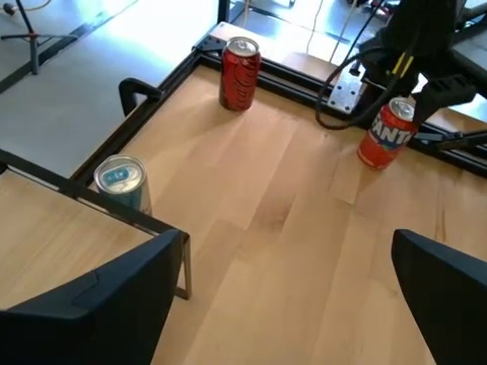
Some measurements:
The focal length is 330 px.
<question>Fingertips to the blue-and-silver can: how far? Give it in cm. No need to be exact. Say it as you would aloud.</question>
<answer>Twenty-nine centimetres</answer>
